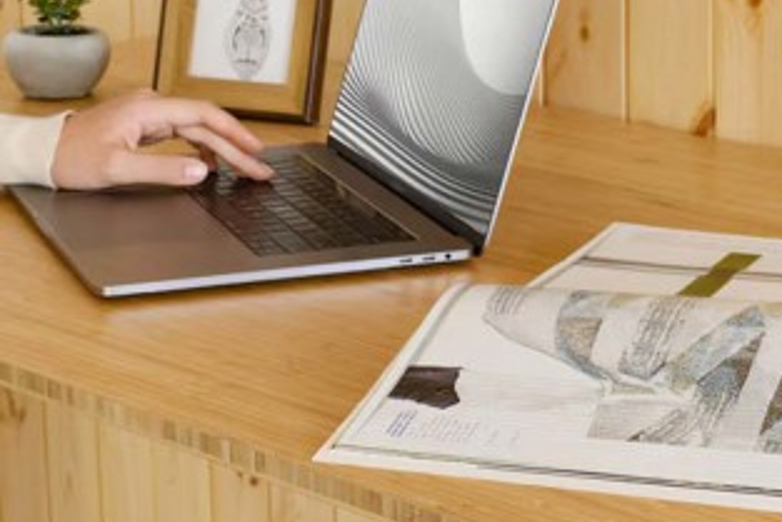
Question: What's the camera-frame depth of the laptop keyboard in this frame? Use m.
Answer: 2.47 m

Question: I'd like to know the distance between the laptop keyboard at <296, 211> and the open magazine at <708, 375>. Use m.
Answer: 0.50 m

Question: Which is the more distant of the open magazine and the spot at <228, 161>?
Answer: the spot at <228, 161>

